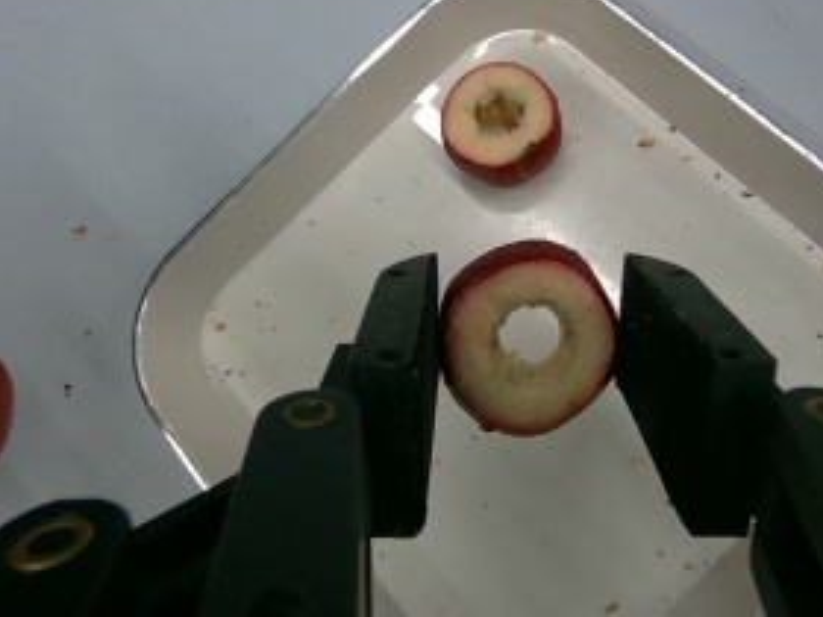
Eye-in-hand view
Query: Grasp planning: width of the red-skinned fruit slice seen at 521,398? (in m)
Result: approx. 0.022 metres
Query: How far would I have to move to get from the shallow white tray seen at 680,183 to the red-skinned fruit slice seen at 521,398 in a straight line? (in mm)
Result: approx. 95 millimetres
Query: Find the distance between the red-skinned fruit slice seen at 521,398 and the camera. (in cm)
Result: approx. 8.3 centimetres
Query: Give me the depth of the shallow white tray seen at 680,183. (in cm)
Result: approx. 15.8 centimetres
